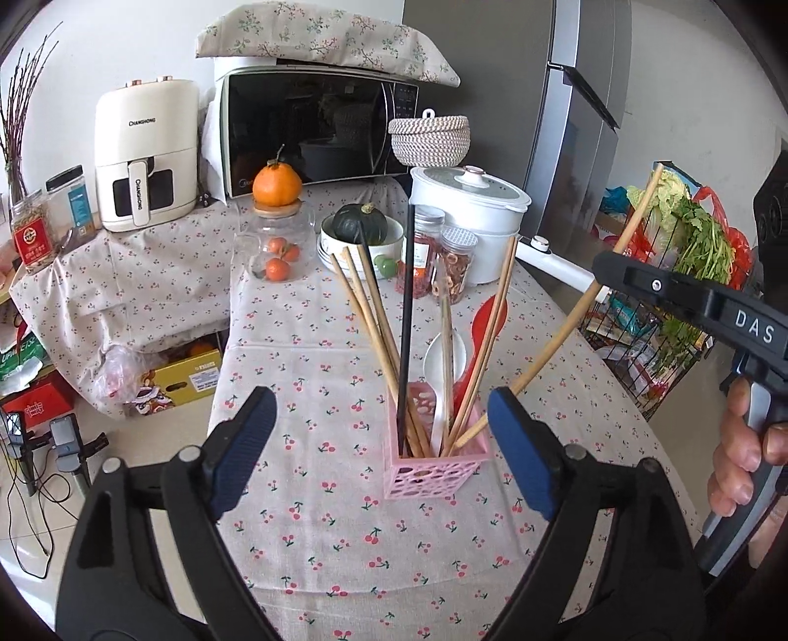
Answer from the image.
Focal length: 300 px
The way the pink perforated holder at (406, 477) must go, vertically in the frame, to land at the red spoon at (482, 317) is up.
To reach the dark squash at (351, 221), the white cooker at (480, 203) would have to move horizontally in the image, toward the left.
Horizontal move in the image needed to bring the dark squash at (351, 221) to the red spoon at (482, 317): right.
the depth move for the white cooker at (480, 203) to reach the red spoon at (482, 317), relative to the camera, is closer
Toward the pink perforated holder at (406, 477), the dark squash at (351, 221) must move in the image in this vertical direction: down.
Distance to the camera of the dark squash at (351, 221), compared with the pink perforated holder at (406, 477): farther.
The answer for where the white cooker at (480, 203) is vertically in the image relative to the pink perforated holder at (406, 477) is up.
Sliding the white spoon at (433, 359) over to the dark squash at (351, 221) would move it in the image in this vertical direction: up.
